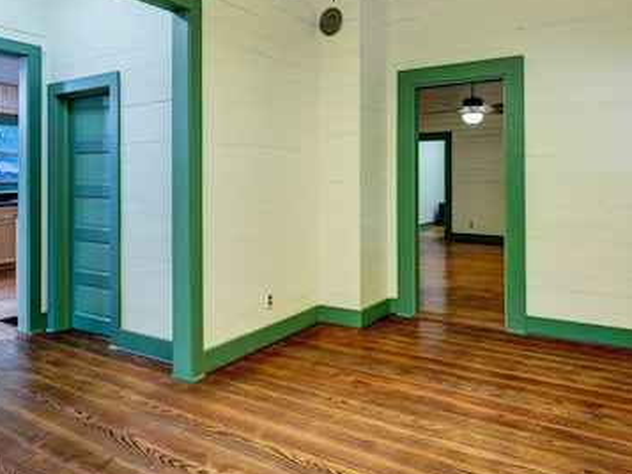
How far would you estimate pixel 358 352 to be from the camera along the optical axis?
356 centimetres

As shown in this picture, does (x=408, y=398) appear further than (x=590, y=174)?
No

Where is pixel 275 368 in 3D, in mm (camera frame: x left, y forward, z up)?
(248, 3324, -844)

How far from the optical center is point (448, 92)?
907 centimetres

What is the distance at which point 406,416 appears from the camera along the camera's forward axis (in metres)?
2.63

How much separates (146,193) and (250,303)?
106cm

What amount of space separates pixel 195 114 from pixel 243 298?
1285mm

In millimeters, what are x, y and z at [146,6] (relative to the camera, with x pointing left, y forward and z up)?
(1164, 3393, 1608)

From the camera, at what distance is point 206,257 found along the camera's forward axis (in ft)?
10.5

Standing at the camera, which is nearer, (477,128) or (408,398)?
(408,398)

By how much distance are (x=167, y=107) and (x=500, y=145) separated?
746 centimetres

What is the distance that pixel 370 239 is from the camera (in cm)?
419

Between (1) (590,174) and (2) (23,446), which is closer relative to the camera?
(2) (23,446)

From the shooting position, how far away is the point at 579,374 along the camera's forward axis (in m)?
3.04

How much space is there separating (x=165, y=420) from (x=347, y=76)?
2.79 meters

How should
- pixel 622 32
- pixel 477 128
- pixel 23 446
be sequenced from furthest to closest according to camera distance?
pixel 477 128, pixel 622 32, pixel 23 446

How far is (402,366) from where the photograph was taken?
10.8 ft

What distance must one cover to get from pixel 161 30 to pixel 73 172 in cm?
149

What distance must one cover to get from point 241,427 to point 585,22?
3.52 meters

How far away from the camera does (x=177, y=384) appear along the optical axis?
313 centimetres

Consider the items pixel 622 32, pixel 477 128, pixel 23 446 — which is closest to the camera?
pixel 23 446

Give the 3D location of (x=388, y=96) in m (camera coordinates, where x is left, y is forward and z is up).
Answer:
(-0.66, 4.29, 1.27)

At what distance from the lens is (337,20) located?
12.9 feet
